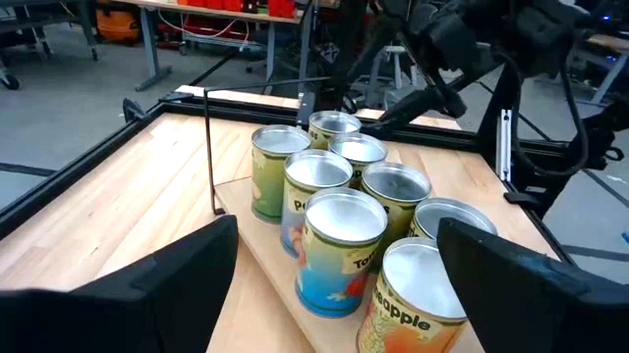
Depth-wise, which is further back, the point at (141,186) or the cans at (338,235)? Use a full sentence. When the point at (141,186) and the cans at (338,235) are compared by camera distance, the farther is the point at (141,186).
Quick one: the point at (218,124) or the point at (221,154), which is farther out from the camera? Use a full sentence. In this photo, of the point at (221,154) and the point at (218,124), the more distant one is the point at (218,124).
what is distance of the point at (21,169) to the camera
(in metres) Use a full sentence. The range from the camera to the point at (21,169) is 1.906 m.
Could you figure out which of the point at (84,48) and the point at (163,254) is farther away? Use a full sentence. Looking at the point at (84,48) and the point at (163,254), the one further back is the point at (84,48).
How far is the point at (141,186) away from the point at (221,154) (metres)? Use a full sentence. From the point at (141,186) to the point at (221,154) it is 0.155 m.
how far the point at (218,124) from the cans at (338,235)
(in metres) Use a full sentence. The direct distance between the point at (218,124) and the cans at (338,235) works out to 0.535 m.
